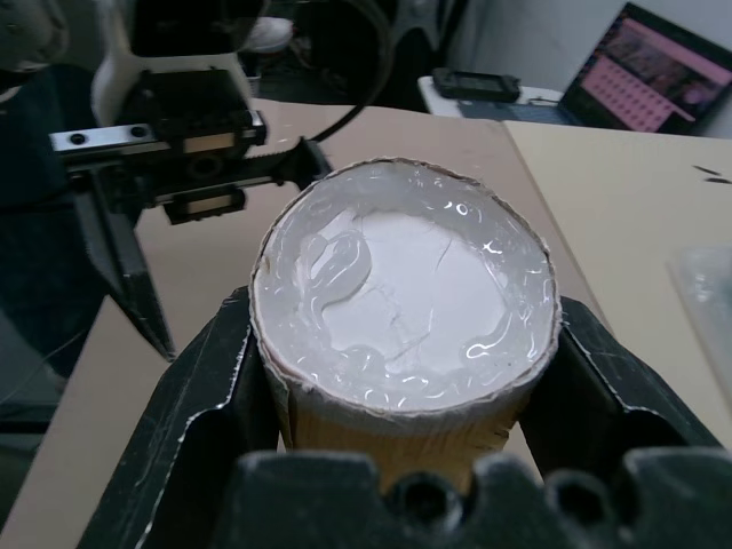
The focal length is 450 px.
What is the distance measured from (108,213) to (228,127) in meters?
0.055

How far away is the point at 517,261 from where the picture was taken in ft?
0.265

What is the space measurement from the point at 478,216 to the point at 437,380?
0.035 metres

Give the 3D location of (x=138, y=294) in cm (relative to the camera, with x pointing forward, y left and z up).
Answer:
(13.6, 6.7, -0.6)

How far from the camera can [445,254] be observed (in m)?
0.084

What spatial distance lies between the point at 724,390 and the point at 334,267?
0.376 meters

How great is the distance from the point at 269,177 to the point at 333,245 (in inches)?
5.49

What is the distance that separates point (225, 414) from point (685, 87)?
1.070 m

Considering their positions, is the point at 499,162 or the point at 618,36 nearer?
the point at 499,162

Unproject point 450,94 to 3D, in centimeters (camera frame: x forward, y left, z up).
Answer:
(101.6, -20.3, 40.6)

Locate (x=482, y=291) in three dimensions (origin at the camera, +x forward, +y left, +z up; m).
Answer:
(0.079, -0.021, -0.003)

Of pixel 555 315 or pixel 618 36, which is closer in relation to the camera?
pixel 555 315

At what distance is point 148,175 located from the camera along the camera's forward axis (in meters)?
0.167

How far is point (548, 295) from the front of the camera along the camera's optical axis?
0.076 m

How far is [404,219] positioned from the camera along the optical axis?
0.287 feet

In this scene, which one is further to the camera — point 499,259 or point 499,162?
point 499,162

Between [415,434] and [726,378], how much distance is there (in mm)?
380

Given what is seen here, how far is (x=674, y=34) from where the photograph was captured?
2.824ft

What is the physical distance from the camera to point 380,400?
0.065 m

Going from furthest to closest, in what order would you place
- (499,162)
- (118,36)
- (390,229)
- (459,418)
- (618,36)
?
(618,36)
(499,162)
(118,36)
(390,229)
(459,418)

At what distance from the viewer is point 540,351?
0.229 feet

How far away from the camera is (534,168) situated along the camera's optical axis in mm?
527

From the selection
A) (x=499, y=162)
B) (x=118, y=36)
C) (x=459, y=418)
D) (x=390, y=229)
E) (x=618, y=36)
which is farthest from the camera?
(x=618, y=36)
